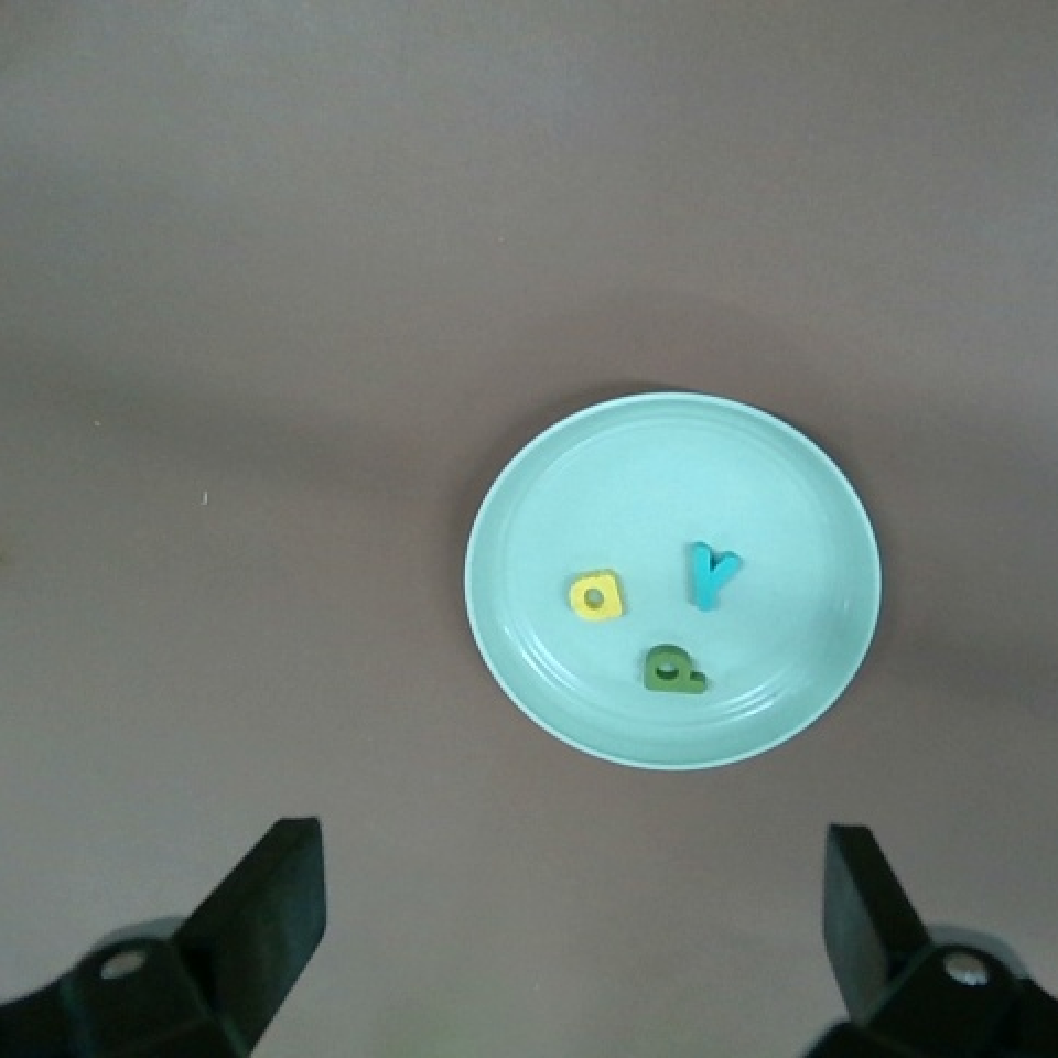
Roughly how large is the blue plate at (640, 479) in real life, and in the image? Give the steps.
True size ≈ 19.7 cm
Edges: (466, 580), (880, 580)
Size in the image = 880 − 466 = 414 px
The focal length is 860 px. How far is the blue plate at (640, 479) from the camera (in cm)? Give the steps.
Depth = focal length × true size ÷ size in the image = 860 × 19.7 ÷ 414 = 40.9 cm
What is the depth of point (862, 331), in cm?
38.3
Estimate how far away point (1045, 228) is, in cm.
36.4
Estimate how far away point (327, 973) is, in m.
0.543
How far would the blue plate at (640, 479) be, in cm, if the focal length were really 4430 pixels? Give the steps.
Depth = focal length × true size ÷ size in the image = 4430 × 19.7 ÷ 414 = 210.8 cm
